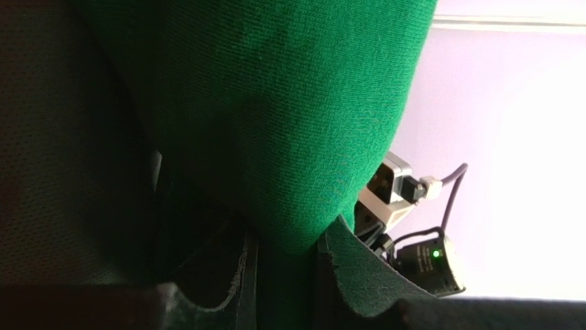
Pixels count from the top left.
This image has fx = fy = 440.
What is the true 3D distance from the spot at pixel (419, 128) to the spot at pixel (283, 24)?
Approx. 100.8cm

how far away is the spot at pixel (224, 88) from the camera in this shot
Approx. 9.0cm

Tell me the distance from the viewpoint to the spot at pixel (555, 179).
Approx. 103.9cm

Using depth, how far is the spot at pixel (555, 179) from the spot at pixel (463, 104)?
Approx. 28.5cm

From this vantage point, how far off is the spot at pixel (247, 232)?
Approx. 10.7cm

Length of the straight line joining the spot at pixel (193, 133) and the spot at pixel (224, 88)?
Approx. 1.5cm

